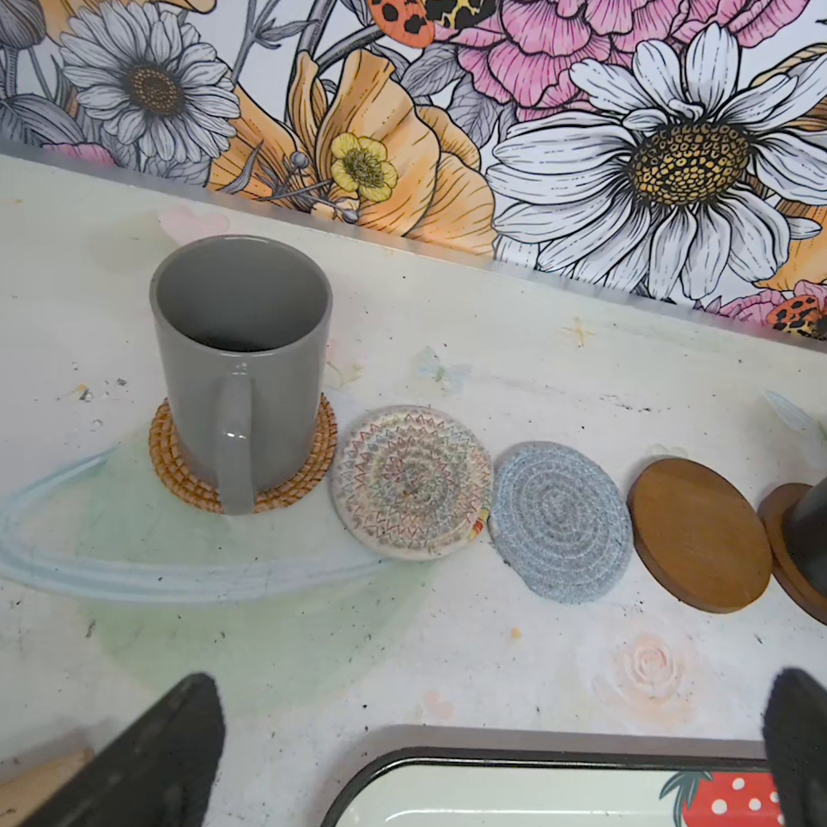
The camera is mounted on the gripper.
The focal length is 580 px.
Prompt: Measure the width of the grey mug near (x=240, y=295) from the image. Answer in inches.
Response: ~3 inches

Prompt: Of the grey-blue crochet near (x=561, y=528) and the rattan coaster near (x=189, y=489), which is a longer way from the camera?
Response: the grey-blue crochet

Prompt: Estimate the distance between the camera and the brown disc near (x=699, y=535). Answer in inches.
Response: ~16 inches

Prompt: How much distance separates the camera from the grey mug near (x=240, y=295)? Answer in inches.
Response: ~12 inches

